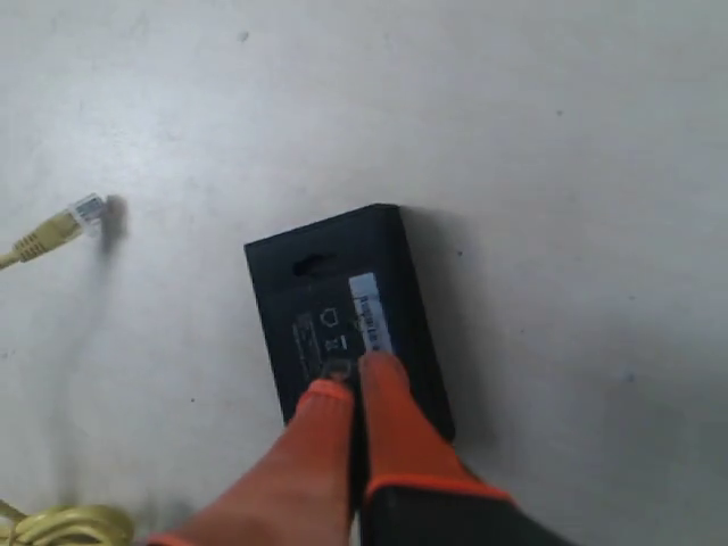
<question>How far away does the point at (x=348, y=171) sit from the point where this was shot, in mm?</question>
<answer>I'd estimate 207 millimeters.</answer>
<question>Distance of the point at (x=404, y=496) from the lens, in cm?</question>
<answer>Around 7 centimeters.</answer>
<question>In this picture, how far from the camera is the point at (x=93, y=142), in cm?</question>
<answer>Roughly 25 centimeters from the viewpoint.</answer>
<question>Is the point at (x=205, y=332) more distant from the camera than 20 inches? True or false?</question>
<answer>false</answer>
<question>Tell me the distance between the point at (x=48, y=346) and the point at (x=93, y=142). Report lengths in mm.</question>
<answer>About 99 millimeters apart.</answer>
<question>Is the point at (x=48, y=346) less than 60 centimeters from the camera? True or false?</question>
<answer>true</answer>
